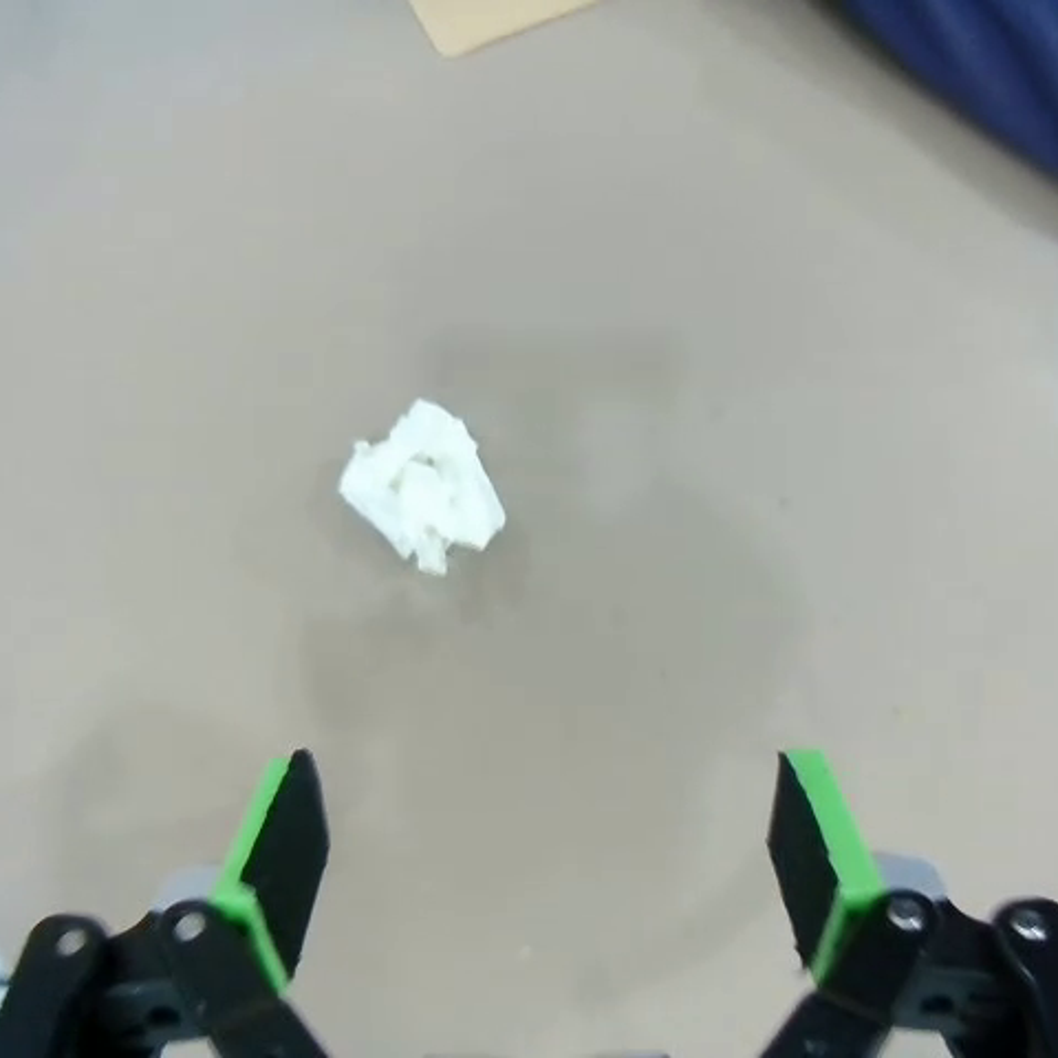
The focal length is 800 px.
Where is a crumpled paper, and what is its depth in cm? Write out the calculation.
Pixel: (424, 488)
Endpoints: (386, 437), (466, 548)
Size in the image = sqrt((466 - 386)^2 + (548 - 437)^2) = 137 px
Physical size ≈ 4.3 cm
Distance from the camera = focal length * physical size / size in the image = 800 * 4.3 / 137 = 25.1 cm
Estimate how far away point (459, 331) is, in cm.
25.3
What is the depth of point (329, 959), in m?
0.27
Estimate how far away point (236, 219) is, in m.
0.25
